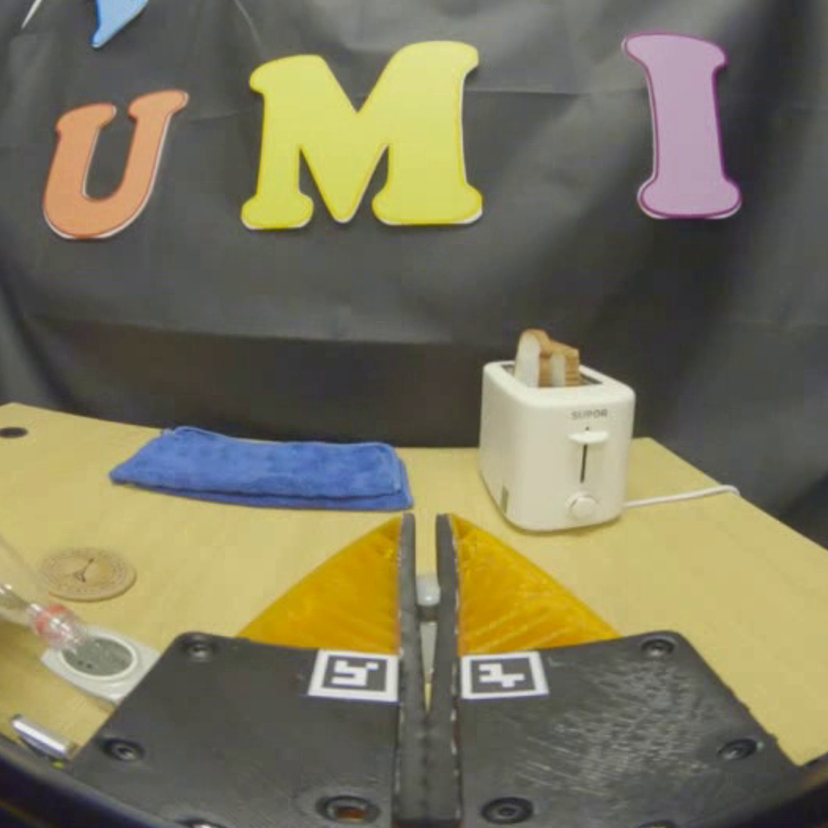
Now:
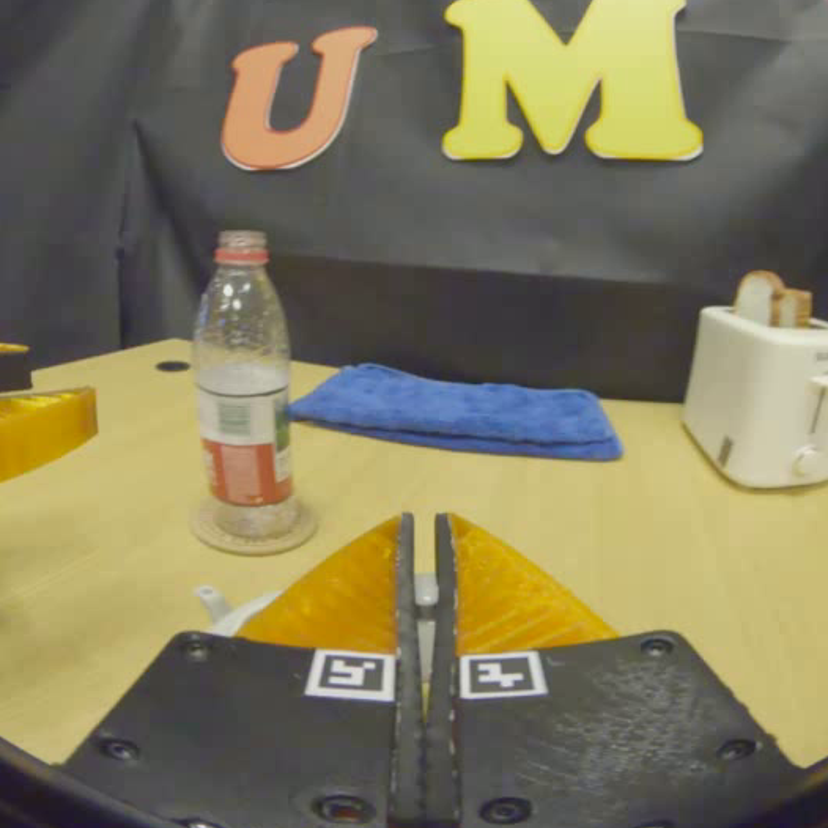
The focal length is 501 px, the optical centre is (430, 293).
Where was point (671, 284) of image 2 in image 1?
[455, 343]
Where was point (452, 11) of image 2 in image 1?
[256, 77]
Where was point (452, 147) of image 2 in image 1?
[249, 217]
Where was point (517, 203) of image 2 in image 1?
[310, 270]
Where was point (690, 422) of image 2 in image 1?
[483, 468]
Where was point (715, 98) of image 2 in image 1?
[501, 158]
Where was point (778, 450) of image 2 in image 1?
[551, 498]
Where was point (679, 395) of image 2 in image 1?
[475, 442]
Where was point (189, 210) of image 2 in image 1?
[16, 276]
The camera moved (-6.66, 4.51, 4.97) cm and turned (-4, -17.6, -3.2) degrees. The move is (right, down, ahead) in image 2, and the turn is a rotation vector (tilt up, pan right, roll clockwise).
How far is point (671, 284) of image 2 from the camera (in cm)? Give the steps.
In image 1: (455, 343)
Lens distortion: too large to triangulate
Depth ≈ 54.5 cm
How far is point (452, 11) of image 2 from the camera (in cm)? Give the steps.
In image 1: (256, 77)
Lens distortion: too large to triangulate
Depth ≈ 66.2 cm
